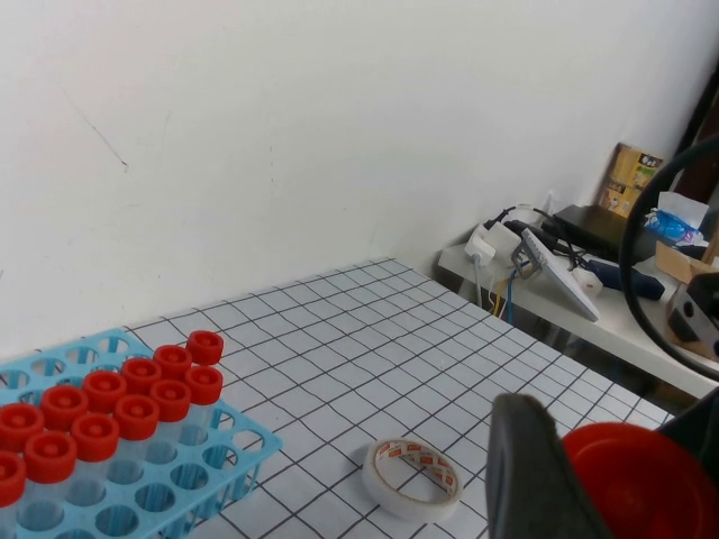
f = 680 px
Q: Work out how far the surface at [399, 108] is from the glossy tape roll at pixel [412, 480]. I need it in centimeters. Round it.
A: I'd say 50 cm.
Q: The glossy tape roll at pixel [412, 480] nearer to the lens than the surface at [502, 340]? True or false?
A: True.
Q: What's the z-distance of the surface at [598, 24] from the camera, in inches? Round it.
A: About 50 in.
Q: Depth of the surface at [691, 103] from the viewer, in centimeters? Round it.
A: It's 211 cm away.
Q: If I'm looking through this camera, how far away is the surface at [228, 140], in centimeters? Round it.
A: It's roughly 68 cm from the lens.
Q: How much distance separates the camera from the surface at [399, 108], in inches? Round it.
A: Roughly 35 in.
